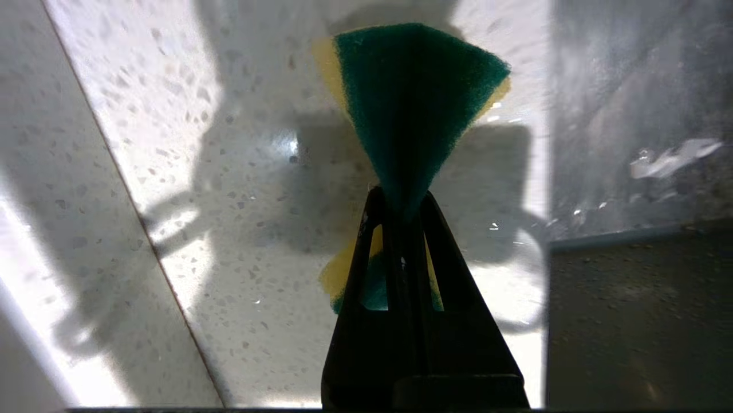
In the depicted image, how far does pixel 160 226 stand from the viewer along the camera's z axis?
6.71 inches

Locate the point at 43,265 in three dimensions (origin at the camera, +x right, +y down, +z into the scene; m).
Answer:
(-0.108, 0.018, 0.123)

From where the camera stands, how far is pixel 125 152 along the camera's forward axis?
0.510 ft

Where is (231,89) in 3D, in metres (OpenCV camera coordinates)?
(-0.054, -0.048, 0.146)

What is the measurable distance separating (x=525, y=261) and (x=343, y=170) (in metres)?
0.093

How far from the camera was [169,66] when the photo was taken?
142 millimetres

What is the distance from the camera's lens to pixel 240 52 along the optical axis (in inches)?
5.52

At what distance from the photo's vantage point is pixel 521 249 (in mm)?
169

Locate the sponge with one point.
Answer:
(412, 97)

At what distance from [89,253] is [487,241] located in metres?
0.162

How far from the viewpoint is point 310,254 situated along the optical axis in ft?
0.578

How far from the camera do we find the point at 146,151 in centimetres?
15.6

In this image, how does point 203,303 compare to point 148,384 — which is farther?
point 203,303

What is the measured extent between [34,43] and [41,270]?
0.249ft

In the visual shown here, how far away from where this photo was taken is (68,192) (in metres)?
0.131

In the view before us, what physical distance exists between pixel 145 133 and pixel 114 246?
0.048 metres

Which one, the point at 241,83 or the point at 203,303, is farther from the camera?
the point at 203,303
